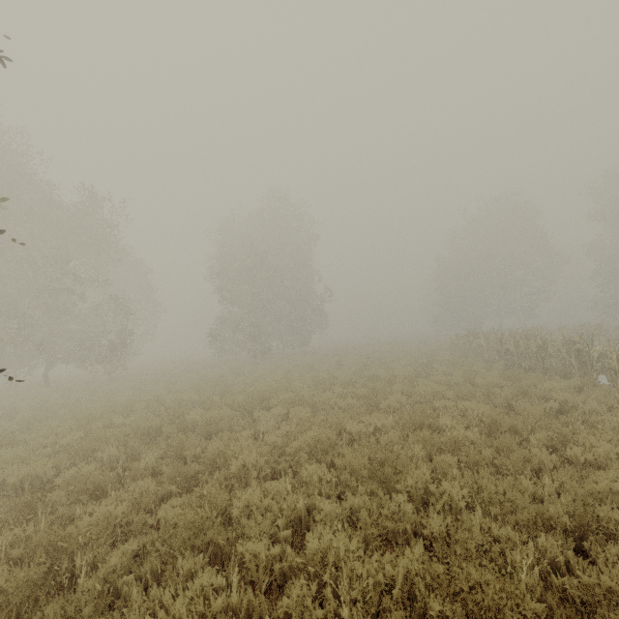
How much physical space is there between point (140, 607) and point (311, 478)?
9.82 ft

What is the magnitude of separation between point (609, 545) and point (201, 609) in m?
4.18

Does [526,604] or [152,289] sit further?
[152,289]

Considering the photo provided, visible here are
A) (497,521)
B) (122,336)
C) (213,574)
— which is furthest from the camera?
(122,336)

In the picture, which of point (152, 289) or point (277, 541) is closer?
point (277, 541)

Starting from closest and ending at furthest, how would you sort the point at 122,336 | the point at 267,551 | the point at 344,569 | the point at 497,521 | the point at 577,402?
the point at 344,569 < the point at 267,551 < the point at 497,521 < the point at 577,402 < the point at 122,336

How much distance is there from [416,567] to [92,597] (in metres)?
3.33

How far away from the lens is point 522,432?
644 cm

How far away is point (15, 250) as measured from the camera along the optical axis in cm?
1888

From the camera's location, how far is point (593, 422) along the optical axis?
6828mm

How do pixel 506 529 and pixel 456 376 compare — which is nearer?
pixel 506 529

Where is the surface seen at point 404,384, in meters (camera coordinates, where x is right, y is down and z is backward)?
(3.85, 3.03, -12.52)

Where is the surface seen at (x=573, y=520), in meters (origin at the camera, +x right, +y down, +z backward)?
(3.28, 2.63, -3.85)

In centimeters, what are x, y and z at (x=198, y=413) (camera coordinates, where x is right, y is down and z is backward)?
(-396, 372, -1106)

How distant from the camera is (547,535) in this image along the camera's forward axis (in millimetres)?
3756

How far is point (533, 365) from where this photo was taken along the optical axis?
548 inches

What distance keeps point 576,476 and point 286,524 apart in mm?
4458

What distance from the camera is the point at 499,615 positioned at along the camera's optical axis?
2.43 meters

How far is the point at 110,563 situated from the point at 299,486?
2753 millimetres
